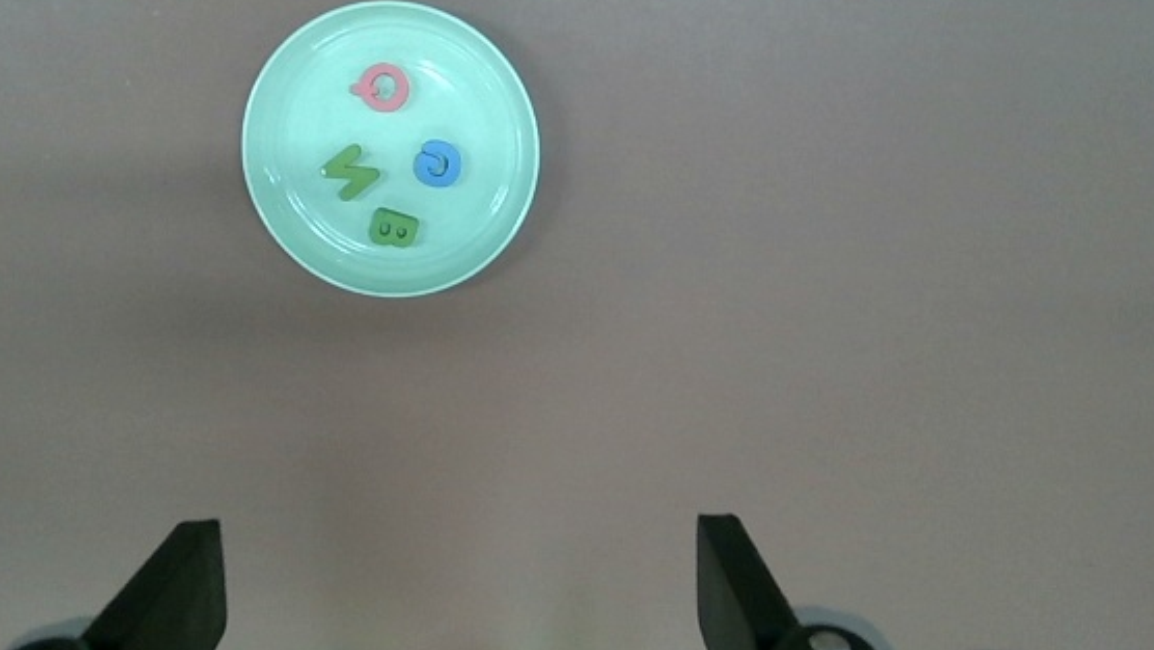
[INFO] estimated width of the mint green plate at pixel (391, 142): 19.6 cm
